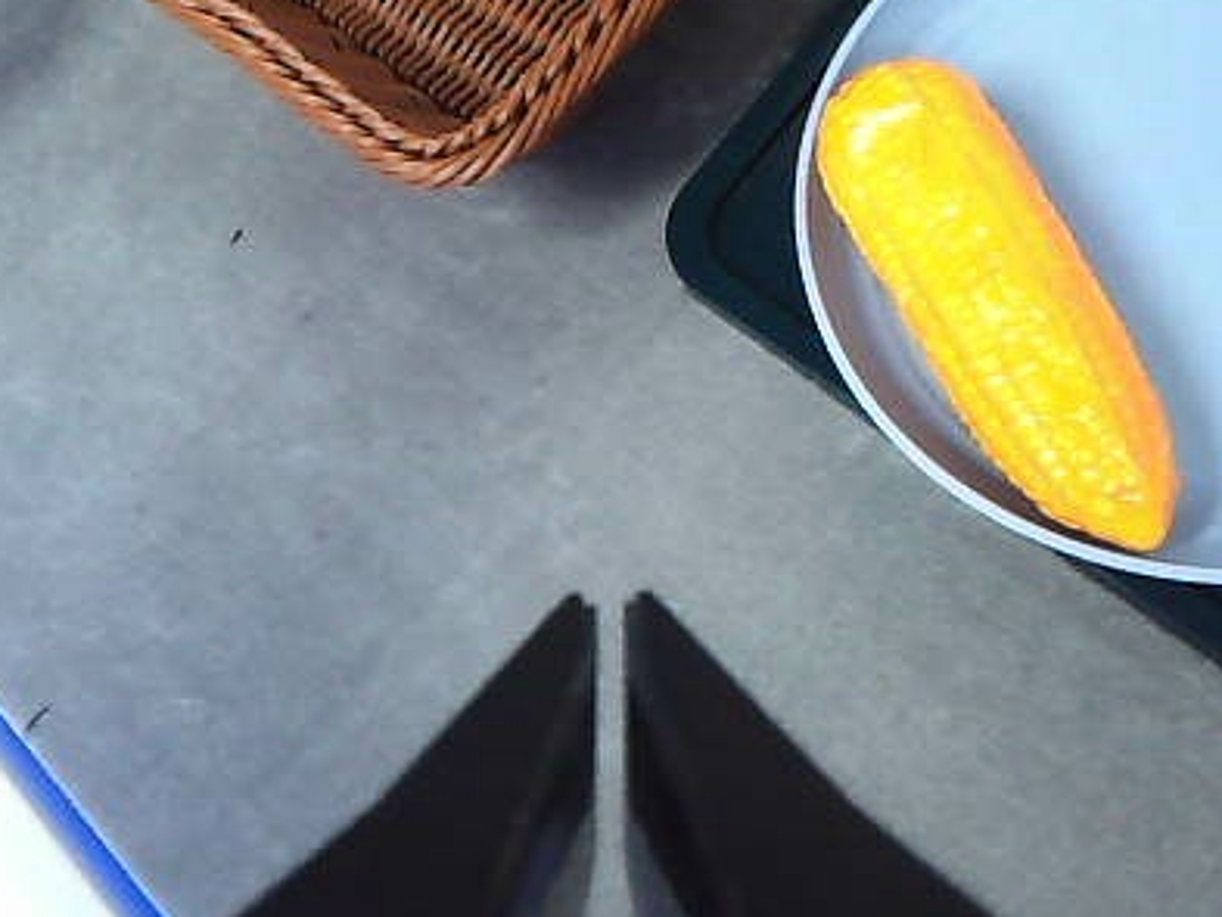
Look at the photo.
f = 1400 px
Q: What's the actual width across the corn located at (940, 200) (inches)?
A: I'd say 1.6 in.
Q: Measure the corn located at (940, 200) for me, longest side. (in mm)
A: 132 mm.
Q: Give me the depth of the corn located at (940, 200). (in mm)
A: 335 mm or so.
